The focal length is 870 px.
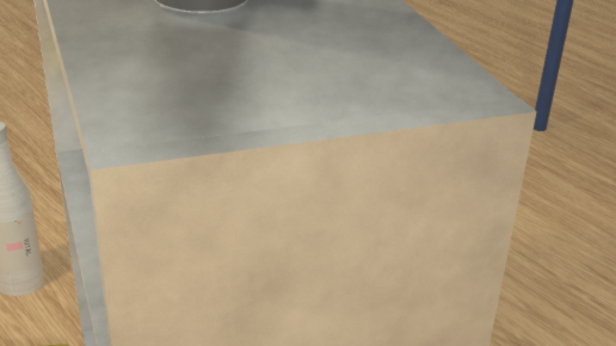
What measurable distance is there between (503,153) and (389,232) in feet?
0.260

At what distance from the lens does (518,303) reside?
1.154 meters

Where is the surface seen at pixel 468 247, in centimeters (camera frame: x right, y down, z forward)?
(9.8, 4.5, 52.7)

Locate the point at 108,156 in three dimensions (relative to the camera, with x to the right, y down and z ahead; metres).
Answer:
(-0.097, -0.008, 0.429)

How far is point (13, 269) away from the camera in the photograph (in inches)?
43.79

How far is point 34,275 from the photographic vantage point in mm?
1133

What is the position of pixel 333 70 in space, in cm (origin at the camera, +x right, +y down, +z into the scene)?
(1.6, -6.1, 52.7)

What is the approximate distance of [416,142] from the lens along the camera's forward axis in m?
0.473

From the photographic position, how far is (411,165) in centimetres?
48.0

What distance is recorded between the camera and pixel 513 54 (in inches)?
74.35

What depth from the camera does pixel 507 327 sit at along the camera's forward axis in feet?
3.646

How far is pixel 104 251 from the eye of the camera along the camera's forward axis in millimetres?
443

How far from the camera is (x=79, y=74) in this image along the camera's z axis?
20.03 inches
